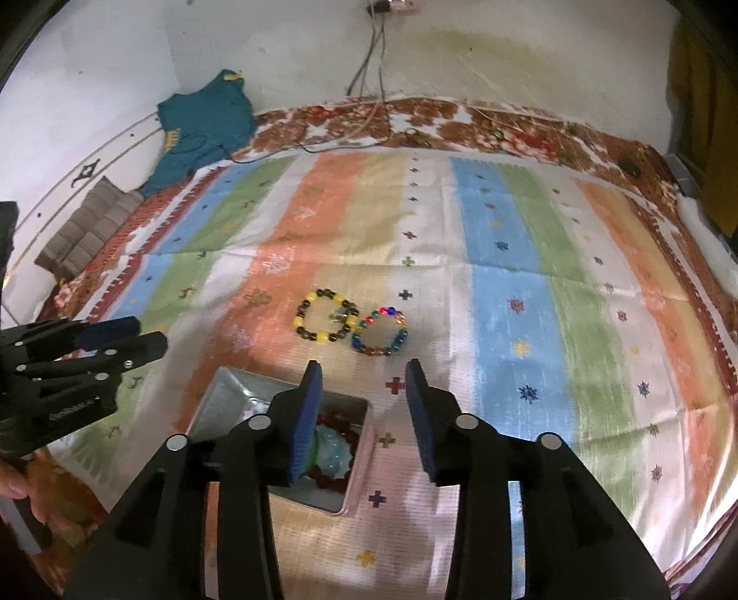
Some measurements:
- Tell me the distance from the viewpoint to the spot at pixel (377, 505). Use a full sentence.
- The estimated depth of the spot at pixel (377, 505) from the camera is 0.193 m.
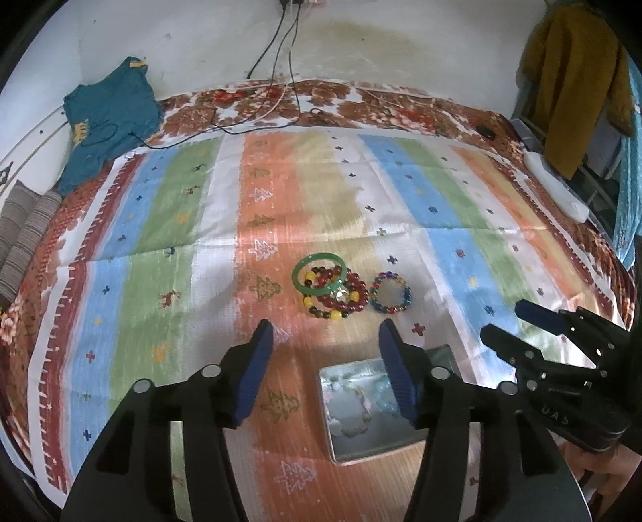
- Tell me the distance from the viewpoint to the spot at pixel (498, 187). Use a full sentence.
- The estimated depth of the spot at pixel (498, 187) from the camera is 0.595 m.
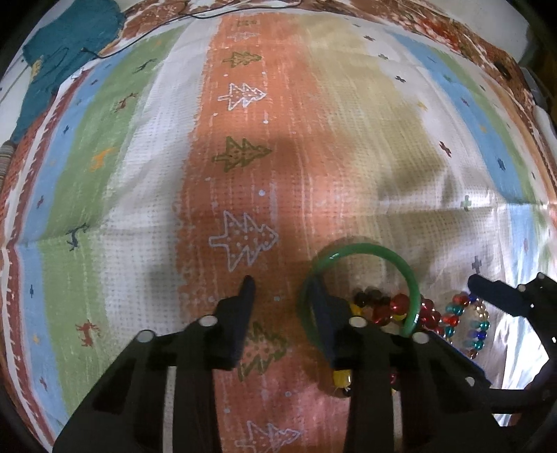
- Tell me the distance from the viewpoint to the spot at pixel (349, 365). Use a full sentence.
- The estimated depth of the spot at pixel (349, 365) from the camera is 0.062 m.
